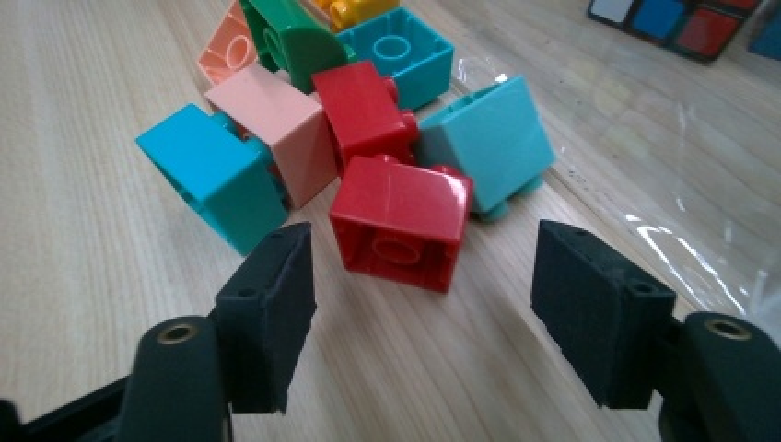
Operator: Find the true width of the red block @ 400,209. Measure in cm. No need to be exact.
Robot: around 3 centimetres
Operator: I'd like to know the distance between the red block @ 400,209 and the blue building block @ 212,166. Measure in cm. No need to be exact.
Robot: around 5 centimetres
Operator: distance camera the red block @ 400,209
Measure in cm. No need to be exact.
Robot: around 9 centimetres
